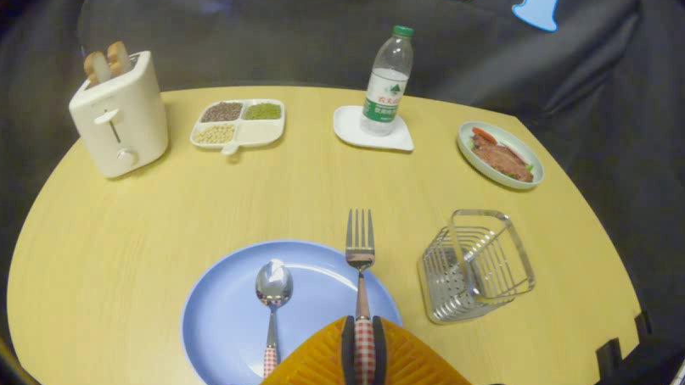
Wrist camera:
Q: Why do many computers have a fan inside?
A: A fan moves air over the hot parts to keep them from overheating.
Q: Do you think the round blue plate at pixel (226, 310) or the surface at (454, 198) is closer to the camera? Tell me briefly.
A: The round blue plate at pixel (226, 310) sits closer.
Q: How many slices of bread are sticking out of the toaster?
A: Two slices
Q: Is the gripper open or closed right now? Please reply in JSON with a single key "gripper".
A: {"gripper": "closed"}
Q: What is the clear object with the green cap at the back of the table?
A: It's a plastic water bottle.
Q: i need the depth for the shiny spoon at pixel (272, 293)
Measure in cm. Tell me briefly.
A: 24.2 cm from the camera.
